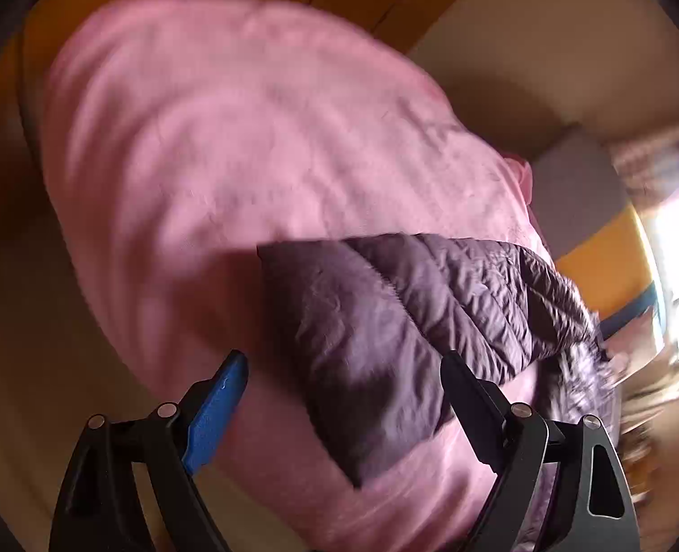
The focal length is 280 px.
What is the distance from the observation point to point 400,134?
27.7 cm

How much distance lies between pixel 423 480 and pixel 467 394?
8.3 cm

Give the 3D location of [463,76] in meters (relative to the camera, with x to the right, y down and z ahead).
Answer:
(0.562, -0.926, 0.944)

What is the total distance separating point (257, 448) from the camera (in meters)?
0.10

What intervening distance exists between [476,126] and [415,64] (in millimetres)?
449

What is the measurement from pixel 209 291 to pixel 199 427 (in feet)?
0.23

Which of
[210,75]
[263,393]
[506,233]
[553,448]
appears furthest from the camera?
[506,233]

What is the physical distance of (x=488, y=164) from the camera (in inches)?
15.41

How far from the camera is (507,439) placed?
59 mm

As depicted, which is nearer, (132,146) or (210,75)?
(132,146)

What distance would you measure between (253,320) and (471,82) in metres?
1.38

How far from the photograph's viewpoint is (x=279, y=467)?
0.10 metres

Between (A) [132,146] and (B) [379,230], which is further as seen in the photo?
(B) [379,230]

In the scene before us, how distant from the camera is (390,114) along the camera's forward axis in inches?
11.36

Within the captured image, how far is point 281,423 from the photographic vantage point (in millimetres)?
111

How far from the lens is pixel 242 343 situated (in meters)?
0.12

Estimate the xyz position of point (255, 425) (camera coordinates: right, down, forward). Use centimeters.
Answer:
(-3.7, 6.6, 10.6)

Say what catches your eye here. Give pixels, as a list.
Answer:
- sleeve cuff (299, 296)
